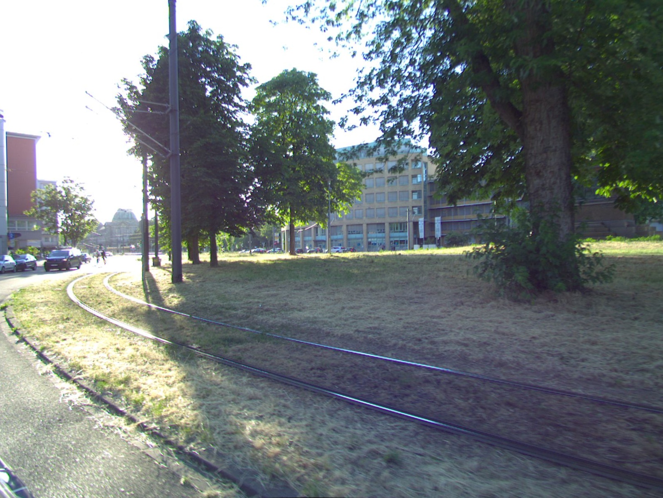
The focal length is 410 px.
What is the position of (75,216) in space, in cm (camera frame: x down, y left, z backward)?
(-534, 4294, -6747)

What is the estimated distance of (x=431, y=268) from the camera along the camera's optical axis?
51.3 feet

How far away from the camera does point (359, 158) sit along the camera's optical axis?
857cm

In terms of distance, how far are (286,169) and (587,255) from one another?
59.7 feet

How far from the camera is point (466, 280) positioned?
38.3 ft

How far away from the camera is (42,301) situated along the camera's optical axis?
13.0 meters

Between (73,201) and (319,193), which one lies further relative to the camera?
(73,201)

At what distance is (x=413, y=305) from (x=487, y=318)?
186 centimetres

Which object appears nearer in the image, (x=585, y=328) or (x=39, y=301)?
(x=585, y=328)

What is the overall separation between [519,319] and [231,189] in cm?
1452

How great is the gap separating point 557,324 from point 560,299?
1366 mm

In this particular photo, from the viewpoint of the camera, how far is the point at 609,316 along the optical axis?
659 cm

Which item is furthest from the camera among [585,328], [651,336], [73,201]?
[73,201]

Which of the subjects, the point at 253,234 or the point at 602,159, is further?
the point at 253,234

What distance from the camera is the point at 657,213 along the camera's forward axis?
27.9 ft

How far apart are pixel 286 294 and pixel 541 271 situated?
20.0 ft

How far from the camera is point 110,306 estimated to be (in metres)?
11.7

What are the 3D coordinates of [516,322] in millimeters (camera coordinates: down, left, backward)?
(1135, -2919, -6696)

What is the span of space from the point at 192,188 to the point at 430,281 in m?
14.5

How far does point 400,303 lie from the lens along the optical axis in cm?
920

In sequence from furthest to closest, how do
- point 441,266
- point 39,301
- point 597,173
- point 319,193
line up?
point 319,193
point 441,266
point 39,301
point 597,173

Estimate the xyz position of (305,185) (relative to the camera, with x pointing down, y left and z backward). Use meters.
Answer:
(-5.05, 2.18, -33.92)

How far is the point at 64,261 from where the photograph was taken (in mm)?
36653
